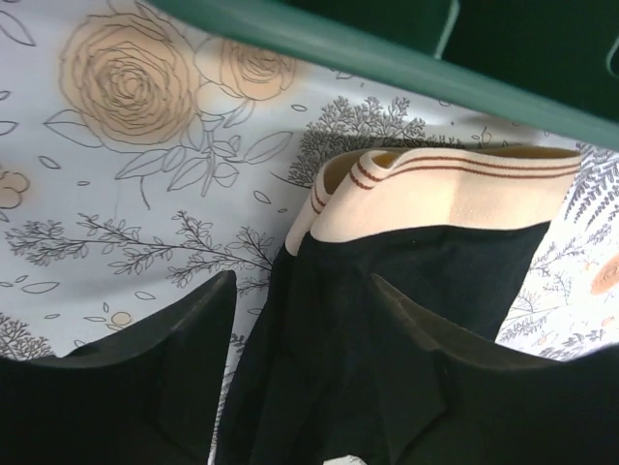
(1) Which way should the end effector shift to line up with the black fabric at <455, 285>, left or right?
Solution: right
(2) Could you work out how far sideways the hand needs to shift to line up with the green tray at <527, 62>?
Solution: right: 66 millimeters
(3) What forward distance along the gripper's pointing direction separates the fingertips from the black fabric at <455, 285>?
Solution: approximately 26 millimeters
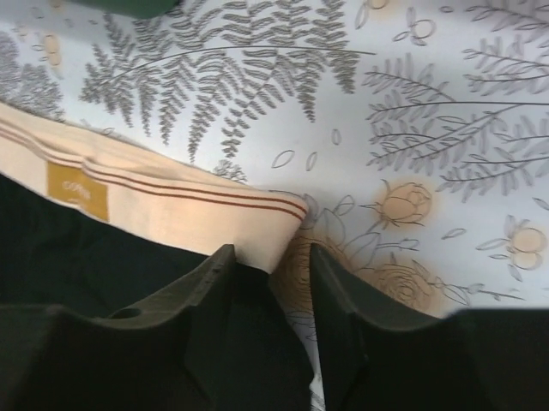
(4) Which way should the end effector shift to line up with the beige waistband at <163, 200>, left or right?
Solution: left
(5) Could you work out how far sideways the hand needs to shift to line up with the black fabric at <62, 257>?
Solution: left: 144 millimeters
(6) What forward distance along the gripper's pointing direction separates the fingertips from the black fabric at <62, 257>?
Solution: approximately 39 millimeters
